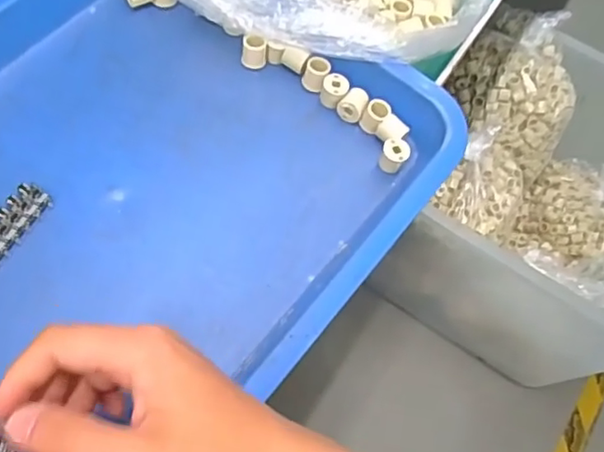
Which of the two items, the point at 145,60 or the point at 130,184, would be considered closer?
the point at 130,184

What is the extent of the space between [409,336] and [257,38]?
2.728 feet

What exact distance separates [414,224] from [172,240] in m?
0.615

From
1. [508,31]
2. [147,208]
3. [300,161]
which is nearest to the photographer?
[147,208]

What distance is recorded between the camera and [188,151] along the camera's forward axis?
441mm

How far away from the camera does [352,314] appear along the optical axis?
112.8cm

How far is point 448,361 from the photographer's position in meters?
1.193

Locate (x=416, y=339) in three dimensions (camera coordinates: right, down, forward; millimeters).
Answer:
(232, 236, 1178)

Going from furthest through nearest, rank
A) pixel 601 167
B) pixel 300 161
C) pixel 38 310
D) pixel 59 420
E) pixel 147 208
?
pixel 601 167 > pixel 300 161 > pixel 147 208 > pixel 38 310 > pixel 59 420

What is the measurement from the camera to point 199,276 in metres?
0.400

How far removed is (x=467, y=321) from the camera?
1151 mm

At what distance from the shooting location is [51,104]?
1.430 ft

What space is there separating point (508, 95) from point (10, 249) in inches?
33.39

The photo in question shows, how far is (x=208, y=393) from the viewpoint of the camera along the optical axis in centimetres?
24.4

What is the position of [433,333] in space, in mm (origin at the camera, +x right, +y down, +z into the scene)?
(268, 225, 1185)

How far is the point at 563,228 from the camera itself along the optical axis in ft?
3.727

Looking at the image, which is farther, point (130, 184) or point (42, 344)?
point (130, 184)

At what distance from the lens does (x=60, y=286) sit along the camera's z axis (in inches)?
14.97

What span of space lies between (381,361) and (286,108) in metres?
0.800

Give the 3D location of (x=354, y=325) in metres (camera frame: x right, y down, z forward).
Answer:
(0.102, 0.201, 1.135)

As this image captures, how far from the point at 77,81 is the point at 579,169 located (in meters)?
1.075

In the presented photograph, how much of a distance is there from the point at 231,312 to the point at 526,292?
77.6 cm

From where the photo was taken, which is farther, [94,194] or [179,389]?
[94,194]
